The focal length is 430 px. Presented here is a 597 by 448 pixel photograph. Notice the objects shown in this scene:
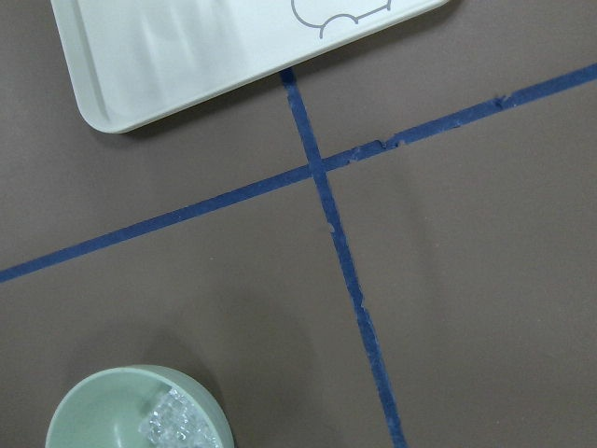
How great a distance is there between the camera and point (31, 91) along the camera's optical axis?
0.37m

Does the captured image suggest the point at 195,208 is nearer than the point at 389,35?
No

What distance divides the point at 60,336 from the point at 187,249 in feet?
0.45

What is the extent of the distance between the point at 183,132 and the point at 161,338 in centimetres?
16.2

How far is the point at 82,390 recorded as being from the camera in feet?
0.97

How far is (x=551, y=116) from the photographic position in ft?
0.92

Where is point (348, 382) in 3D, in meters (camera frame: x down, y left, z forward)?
(0.114, -0.035, 0.308)

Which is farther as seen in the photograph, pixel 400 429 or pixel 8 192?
pixel 8 192

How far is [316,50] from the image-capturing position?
1.006 ft

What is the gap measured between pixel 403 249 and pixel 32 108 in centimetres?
32.8

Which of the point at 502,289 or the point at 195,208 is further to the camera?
the point at 195,208

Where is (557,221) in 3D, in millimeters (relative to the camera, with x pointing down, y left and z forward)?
(-1, -168, 280)

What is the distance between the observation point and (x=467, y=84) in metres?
0.29

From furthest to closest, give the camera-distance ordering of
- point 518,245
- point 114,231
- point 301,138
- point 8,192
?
point 8,192
point 114,231
point 301,138
point 518,245

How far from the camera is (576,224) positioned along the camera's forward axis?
278mm

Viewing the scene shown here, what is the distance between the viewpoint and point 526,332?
28.4 centimetres

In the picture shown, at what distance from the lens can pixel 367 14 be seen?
305 mm

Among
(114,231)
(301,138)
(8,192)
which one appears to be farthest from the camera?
(8,192)

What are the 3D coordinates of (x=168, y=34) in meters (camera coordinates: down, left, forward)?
(-0.148, 0.103, 0.338)

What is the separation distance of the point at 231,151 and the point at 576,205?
9.45 inches

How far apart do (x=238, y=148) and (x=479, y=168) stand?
0.17m

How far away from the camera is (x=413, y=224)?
0.982 ft

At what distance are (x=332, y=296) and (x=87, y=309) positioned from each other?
0.667 feet
